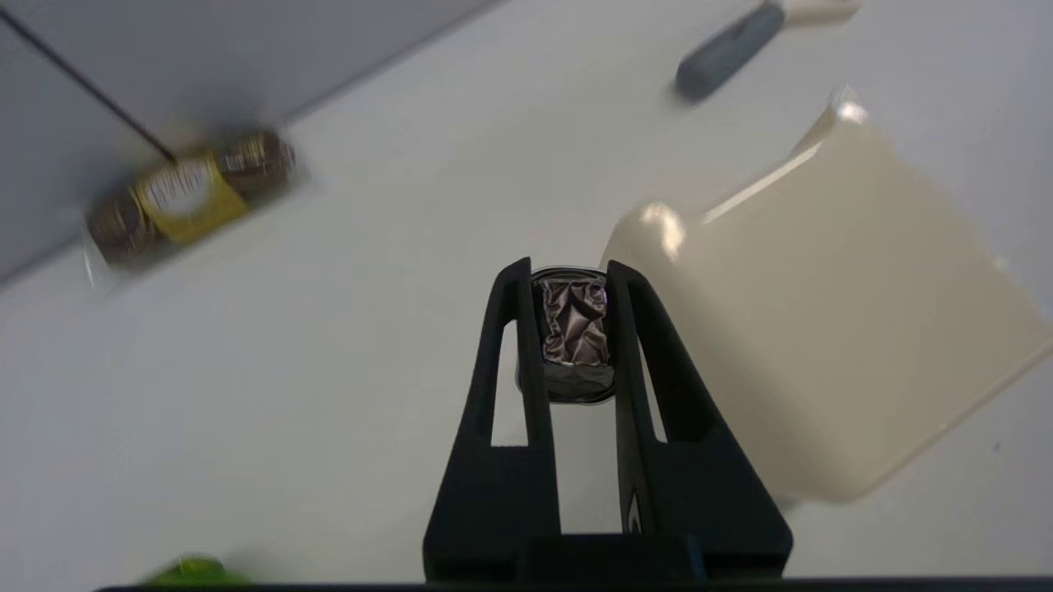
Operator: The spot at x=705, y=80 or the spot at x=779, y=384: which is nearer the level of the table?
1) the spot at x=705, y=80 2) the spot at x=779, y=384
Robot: 1)
